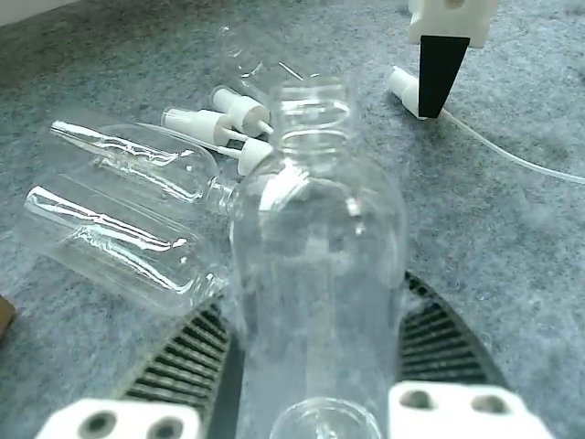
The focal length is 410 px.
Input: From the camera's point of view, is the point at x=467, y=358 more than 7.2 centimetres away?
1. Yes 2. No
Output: 1.
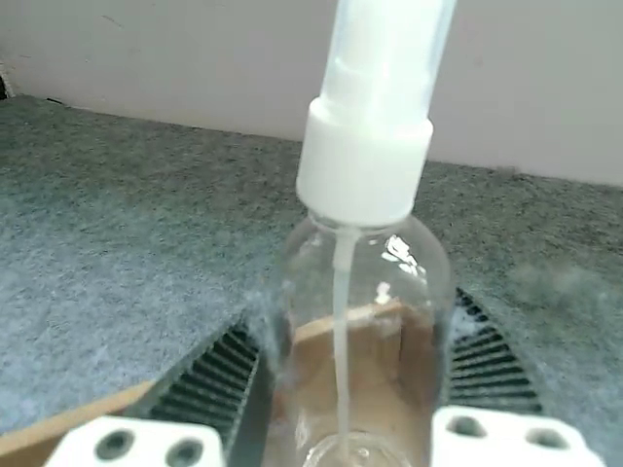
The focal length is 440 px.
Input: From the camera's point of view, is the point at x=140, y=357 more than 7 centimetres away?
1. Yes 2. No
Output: 1.
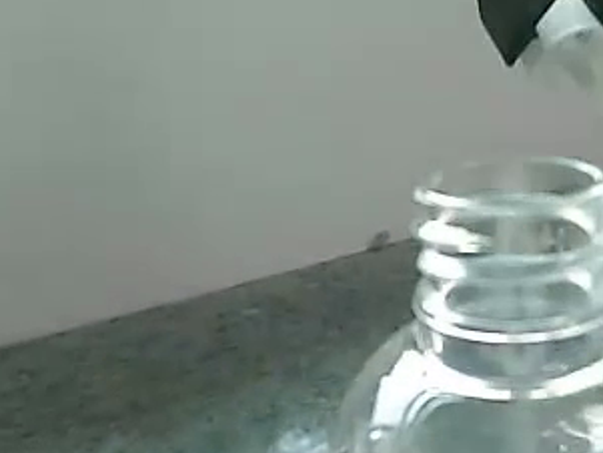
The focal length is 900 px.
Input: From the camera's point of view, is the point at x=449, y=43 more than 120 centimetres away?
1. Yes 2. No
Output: 2.
